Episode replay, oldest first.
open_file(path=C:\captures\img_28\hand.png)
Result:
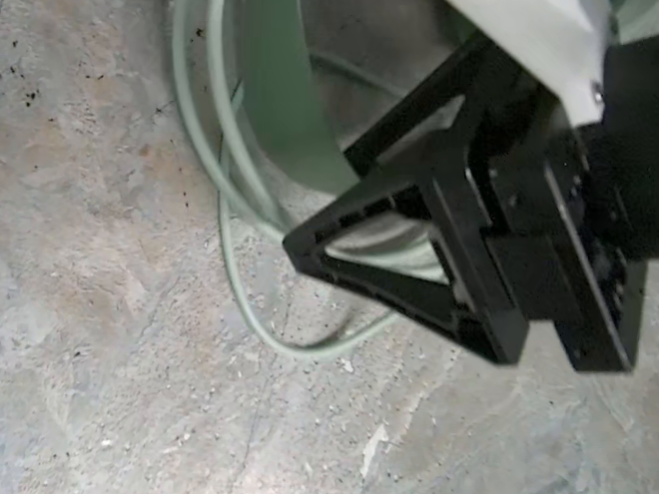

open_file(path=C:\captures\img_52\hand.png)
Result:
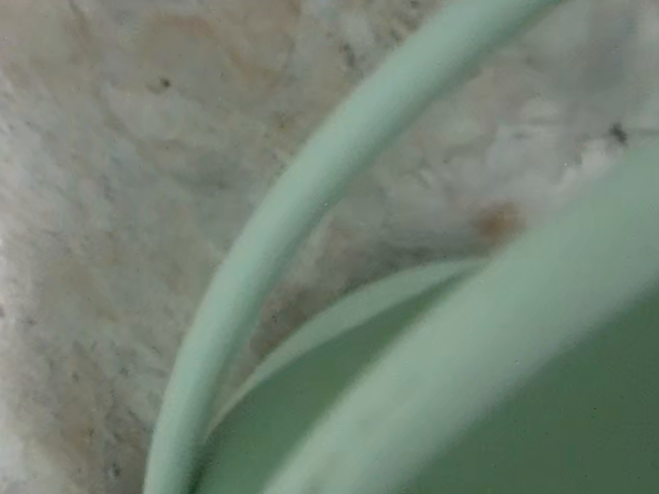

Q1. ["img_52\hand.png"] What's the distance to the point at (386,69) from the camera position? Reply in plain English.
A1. It's 8.4cm away.

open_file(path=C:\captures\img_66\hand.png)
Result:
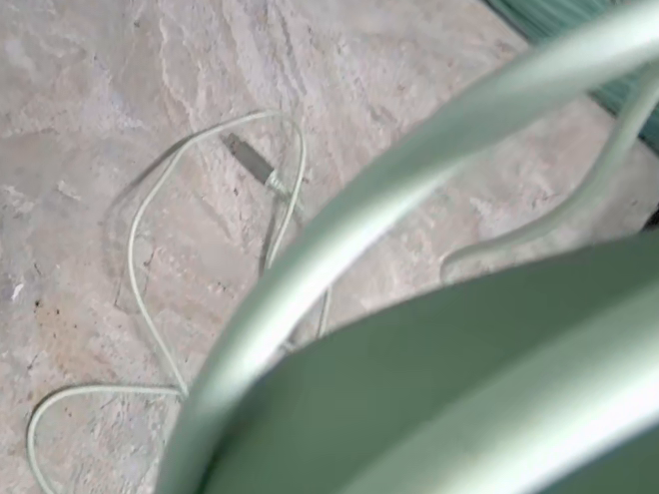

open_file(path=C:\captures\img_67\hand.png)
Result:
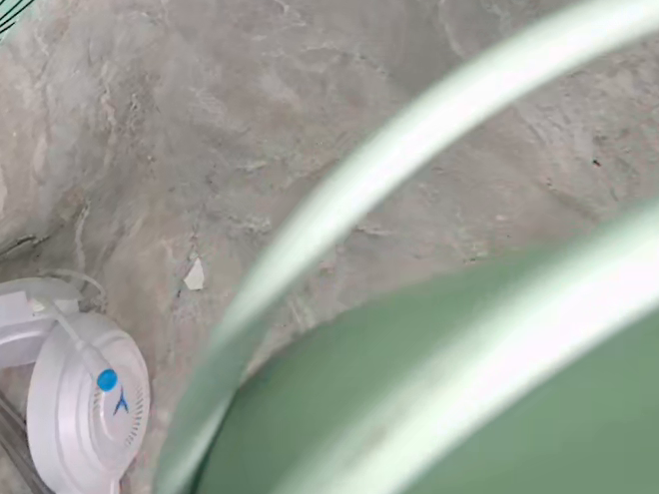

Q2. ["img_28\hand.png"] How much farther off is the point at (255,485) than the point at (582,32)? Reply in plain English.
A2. Estimated 10.0cm.

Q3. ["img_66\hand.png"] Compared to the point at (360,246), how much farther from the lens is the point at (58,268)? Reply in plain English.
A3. Estimated 36.2cm.

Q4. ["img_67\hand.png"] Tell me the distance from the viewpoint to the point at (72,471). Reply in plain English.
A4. The depth is 36.2cm.

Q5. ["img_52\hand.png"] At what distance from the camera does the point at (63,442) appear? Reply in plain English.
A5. Roughly 9.4cm from the viewpoint.

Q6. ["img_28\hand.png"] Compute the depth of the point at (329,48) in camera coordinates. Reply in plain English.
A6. It's 32.3cm away.

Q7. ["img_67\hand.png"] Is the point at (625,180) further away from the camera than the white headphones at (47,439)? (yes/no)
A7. Yes

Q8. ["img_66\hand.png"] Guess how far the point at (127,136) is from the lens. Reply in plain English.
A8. 50.5cm, roughly.

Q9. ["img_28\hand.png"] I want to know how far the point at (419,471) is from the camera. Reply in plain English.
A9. It's roughly 33.5cm from the lens.

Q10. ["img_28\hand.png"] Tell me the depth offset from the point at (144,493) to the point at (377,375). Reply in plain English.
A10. The gap is 6.5cm.

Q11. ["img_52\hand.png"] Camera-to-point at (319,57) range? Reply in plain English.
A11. Somewhere near 8.3cm.

